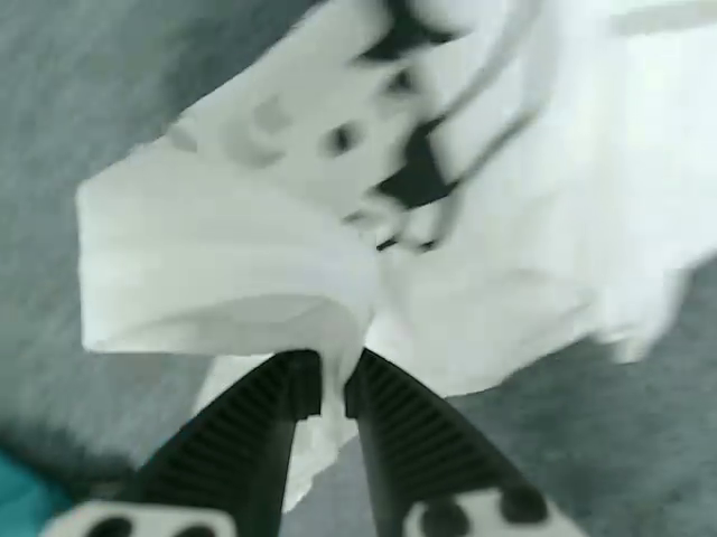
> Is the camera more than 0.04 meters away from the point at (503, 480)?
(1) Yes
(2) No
1
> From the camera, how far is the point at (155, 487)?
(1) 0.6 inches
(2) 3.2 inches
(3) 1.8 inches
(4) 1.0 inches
2
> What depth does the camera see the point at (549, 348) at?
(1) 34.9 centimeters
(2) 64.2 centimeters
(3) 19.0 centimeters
3
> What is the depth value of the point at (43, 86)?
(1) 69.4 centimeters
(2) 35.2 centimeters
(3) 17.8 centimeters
3
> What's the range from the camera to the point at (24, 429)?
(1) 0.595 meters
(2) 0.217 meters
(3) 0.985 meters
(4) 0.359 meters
2
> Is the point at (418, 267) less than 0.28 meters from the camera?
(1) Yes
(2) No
1
